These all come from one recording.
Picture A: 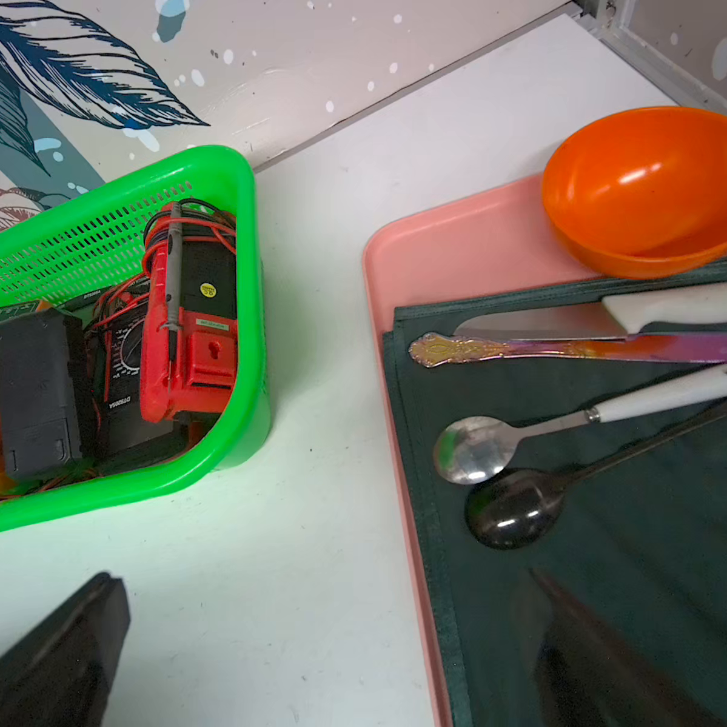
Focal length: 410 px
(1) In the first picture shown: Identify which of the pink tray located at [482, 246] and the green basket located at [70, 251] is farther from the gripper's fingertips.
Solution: green basket
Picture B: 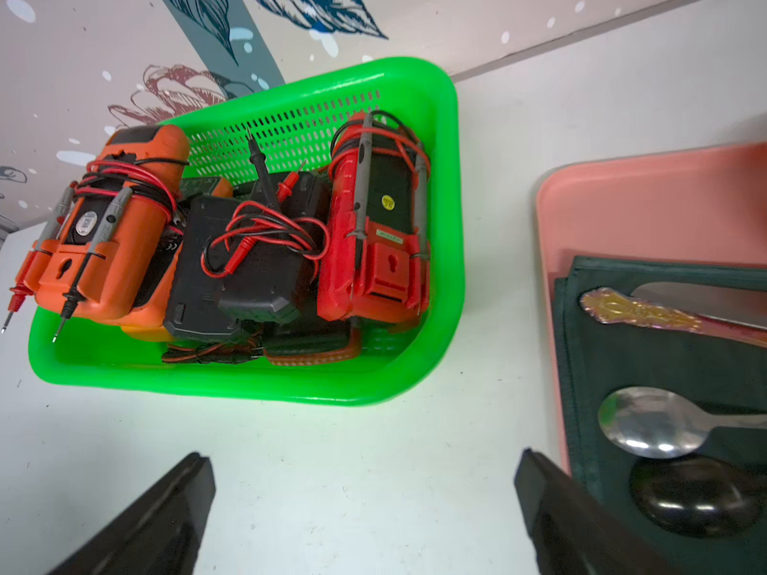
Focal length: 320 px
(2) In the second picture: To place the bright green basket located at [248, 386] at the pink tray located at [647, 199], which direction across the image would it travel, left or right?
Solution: right
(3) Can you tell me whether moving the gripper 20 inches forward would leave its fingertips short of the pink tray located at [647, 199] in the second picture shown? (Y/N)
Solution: N
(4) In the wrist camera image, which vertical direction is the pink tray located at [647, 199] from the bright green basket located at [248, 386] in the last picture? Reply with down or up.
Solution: up
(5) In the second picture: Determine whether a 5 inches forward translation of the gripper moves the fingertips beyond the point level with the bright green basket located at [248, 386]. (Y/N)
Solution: Y
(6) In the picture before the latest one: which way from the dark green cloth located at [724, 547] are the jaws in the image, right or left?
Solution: left
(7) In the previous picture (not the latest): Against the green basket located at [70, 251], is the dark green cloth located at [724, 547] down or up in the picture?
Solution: down
